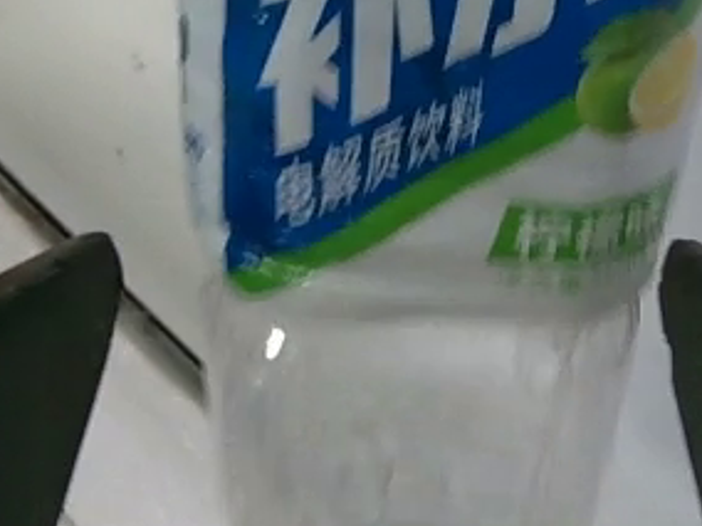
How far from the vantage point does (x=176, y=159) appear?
41.0cm

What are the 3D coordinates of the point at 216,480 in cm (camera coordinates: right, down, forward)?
(-5.4, 8.8, 41.6)

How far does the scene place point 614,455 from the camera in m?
0.335

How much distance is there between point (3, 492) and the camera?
0.392 ft

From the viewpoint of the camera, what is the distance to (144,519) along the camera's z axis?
438 millimetres

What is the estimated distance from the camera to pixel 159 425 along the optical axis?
42.7 centimetres

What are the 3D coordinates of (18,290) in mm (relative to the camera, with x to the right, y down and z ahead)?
(-40, 3, 121)

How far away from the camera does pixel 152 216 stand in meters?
0.419

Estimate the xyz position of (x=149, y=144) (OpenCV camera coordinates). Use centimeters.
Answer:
(-8.5, -5.1, 41.4)

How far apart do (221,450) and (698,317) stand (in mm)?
291

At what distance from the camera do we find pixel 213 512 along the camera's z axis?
1.376ft

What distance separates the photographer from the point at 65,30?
16.86 inches

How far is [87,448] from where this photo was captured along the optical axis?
448mm
